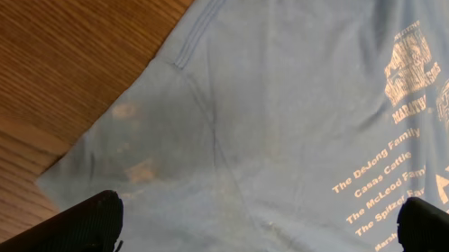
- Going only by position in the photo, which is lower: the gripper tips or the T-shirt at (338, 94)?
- The gripper tips.
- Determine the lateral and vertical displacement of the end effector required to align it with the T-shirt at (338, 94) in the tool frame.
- 7.3 cm to the right; 4.3 cm down.
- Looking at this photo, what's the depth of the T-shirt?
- 28.1 cm.
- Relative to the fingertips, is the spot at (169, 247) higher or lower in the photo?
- Lower.
